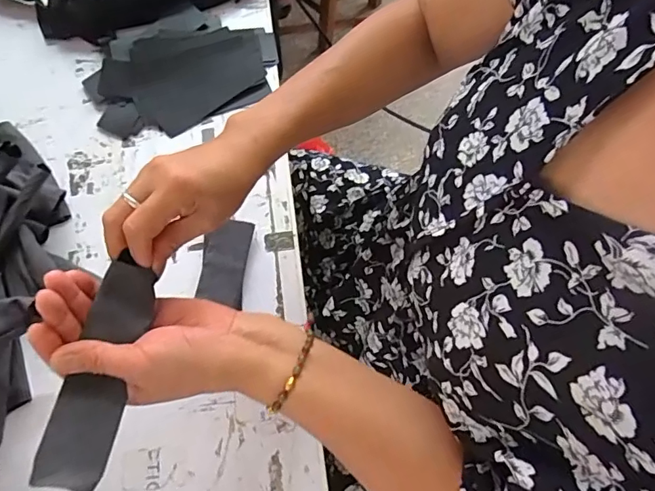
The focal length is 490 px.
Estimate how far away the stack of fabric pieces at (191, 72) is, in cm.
63.1
